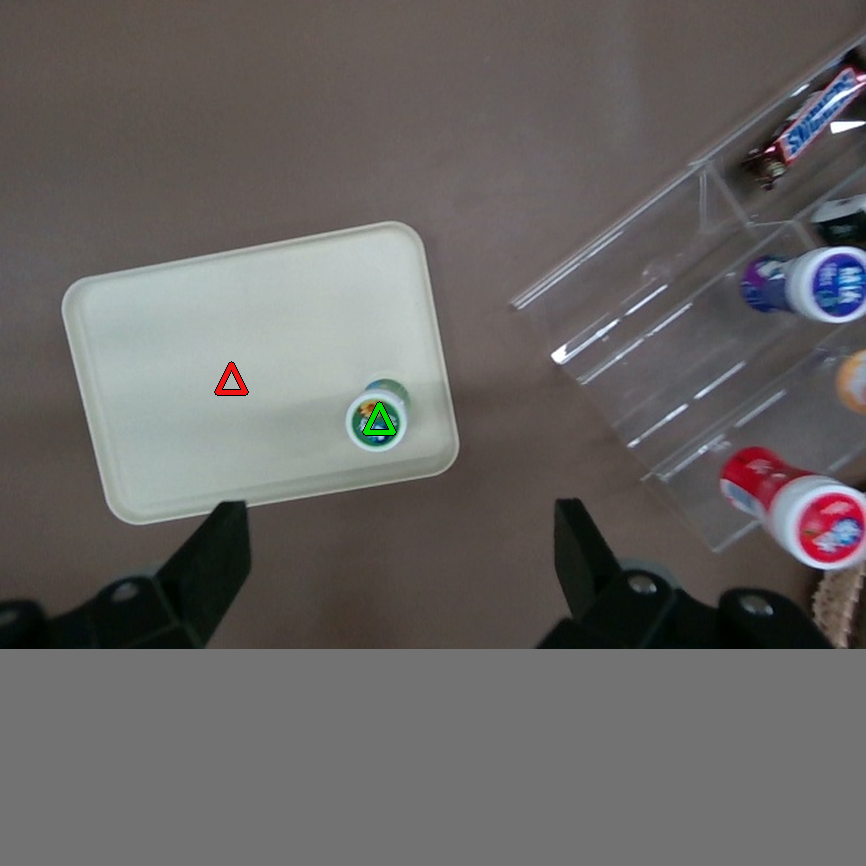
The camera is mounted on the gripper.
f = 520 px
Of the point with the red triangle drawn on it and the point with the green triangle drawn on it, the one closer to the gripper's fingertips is the point with the green triangle drawn on it.
